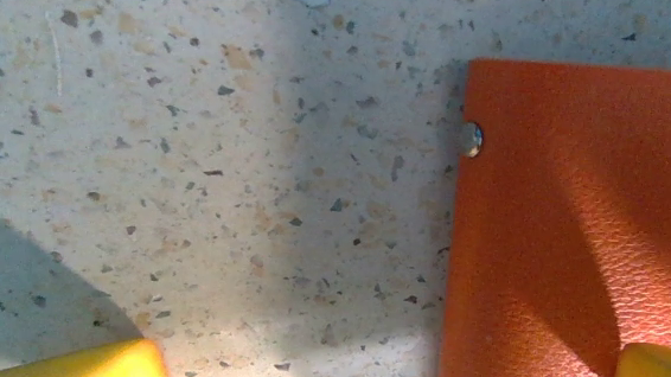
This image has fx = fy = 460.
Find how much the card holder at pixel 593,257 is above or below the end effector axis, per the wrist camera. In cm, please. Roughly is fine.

2 up

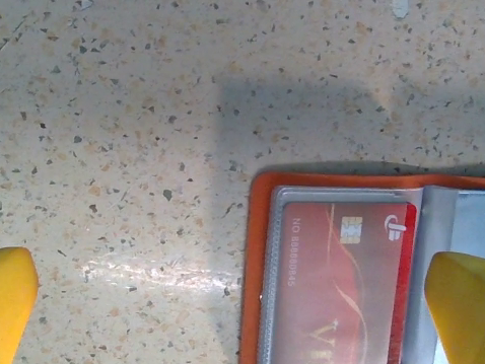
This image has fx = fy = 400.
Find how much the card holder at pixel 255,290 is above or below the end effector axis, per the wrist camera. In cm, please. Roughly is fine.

6 down

